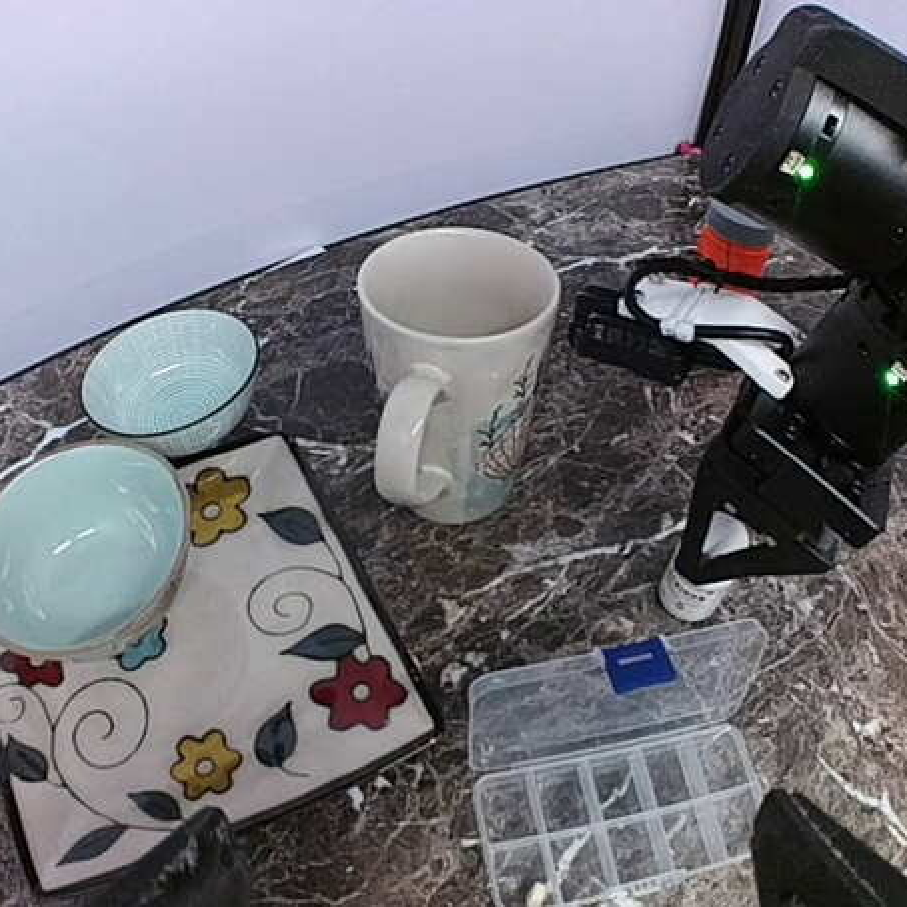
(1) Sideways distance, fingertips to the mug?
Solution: Left: 0.6 in
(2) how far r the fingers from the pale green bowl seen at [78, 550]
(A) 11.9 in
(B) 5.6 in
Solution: (A)
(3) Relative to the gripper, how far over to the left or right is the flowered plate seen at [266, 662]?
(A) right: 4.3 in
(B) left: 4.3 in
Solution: (B)
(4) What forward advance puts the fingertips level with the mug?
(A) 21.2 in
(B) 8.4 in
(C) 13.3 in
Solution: (B)
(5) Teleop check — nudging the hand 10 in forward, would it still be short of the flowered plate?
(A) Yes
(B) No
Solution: (B)
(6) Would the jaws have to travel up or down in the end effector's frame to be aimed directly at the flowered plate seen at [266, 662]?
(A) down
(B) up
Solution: (A)
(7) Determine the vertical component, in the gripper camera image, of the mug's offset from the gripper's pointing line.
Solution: Up: 0.6 in
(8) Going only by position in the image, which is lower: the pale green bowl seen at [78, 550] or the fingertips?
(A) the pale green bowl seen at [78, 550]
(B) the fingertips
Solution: (B)
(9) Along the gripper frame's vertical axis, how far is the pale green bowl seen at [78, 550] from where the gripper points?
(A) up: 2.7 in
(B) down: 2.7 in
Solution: (B)
